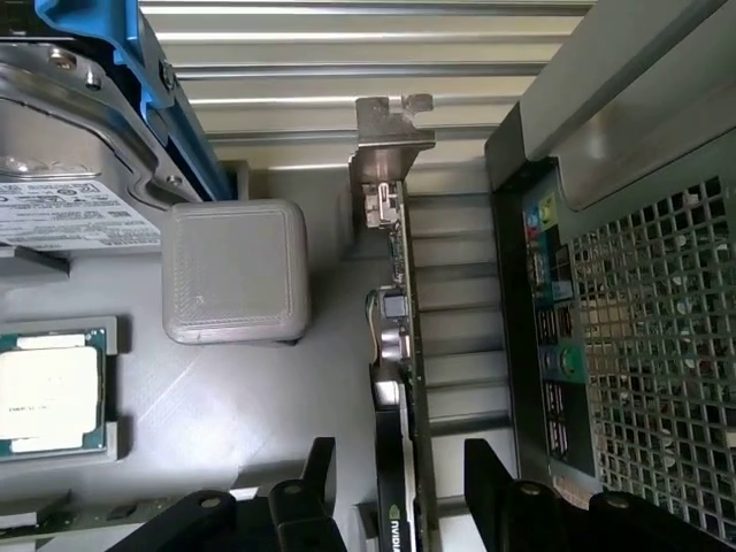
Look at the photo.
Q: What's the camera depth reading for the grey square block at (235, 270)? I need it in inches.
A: approx. 3.4 in
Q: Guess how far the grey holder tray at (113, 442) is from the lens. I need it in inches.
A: approx. 7.7 in
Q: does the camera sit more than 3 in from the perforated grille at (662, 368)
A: yes
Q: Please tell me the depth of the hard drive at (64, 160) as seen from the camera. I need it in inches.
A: approx. 4.6 in
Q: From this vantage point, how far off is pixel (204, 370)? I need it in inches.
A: approx. 8.4 in
